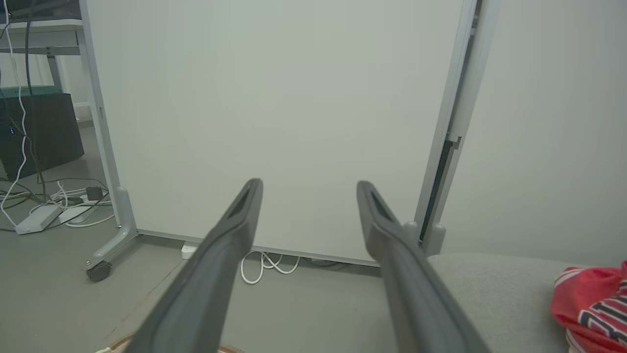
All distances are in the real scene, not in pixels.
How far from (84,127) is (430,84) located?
3188mm

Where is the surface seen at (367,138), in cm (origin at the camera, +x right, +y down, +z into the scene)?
(15.1, -9.7, 63.3)

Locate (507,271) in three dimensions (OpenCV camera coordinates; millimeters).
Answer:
(309, 150, 361)

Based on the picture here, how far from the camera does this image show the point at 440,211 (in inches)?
26.71

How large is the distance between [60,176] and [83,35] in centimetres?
128.5

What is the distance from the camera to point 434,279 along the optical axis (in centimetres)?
6.4

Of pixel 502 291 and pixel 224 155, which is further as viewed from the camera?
pixel 224 155

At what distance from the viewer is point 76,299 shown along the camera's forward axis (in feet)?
2.148

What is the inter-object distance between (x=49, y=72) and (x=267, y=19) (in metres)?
2.136

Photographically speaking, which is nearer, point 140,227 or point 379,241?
point 379,241

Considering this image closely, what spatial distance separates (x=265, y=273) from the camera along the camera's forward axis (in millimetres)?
800

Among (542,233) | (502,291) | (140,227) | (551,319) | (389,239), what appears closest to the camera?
(389,239)

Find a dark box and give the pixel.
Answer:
(39, 129)

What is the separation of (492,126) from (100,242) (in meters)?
1.354

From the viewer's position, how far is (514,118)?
1.843 ft

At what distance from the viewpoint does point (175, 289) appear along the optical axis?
6.1 cm

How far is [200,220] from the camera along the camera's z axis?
804 mm

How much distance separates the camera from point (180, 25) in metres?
0.596
